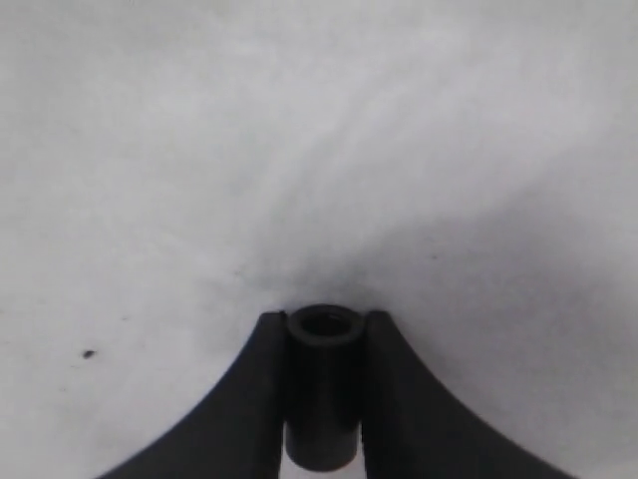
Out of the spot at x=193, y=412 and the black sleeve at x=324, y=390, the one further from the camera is the black sleeve at x=324, y=390.
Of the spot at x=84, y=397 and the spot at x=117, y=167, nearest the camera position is the spot at x=117, y=167.
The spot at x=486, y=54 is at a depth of ten centimetres.
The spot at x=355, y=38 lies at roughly ten centimetres from the camera.
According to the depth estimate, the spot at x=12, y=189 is eleven centimetres from the camera.
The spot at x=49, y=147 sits eleven centimetres from the camera.
